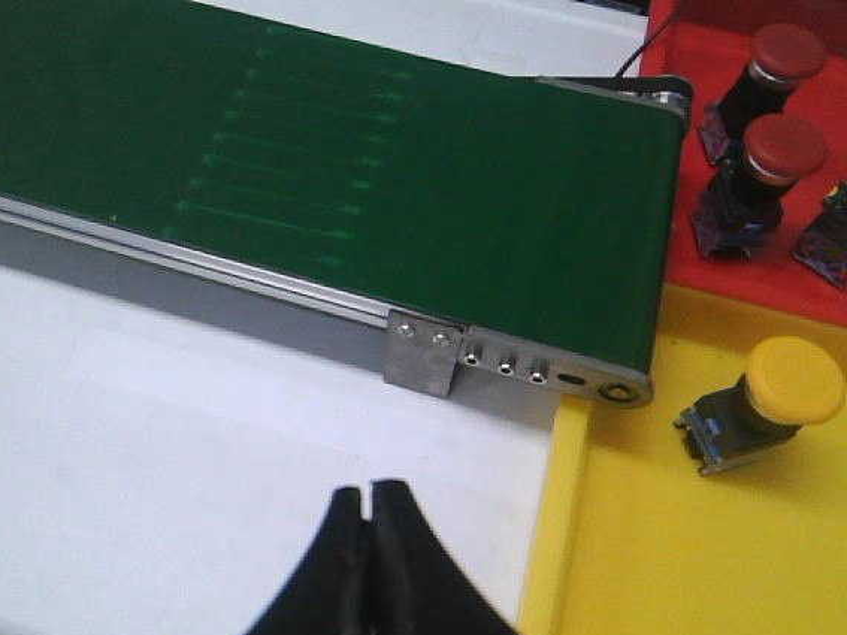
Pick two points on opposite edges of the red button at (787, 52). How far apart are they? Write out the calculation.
True size ≈ 3.6 cm
Endpoints: (753, 52), (825, 52)
Size in pixels = 825 − 753 = 72 px
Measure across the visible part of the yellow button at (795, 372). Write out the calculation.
True size ≈ 3.7 cm
Endpoints: (795, 336), (795, 423)
Size in pixels = 423 − 336 = 87 px
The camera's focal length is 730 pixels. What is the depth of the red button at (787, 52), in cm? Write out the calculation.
Depth = focal length × true size ÷ size in pixels = 730 × 3.6 ÷ 72 = 36.5 cm
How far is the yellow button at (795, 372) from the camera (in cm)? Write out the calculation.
Depth = focal length × true size ÷ size in pixels = 730 × 3.7 ÷ 87 = 31.0 cm
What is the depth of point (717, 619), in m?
0.32
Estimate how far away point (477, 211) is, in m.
0.34
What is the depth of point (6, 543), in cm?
33.4
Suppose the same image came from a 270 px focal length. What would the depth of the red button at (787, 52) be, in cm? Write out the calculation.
Depth = focal length × true size ÷ size in pixels = 270 × 3.6 ÷ 72 = 13.5 cm
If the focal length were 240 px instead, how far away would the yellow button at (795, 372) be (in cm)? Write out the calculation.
Depth = focal length × true size ÷ size in pixels = 240 × 3.7 ÷ 87 = 10.2 cm
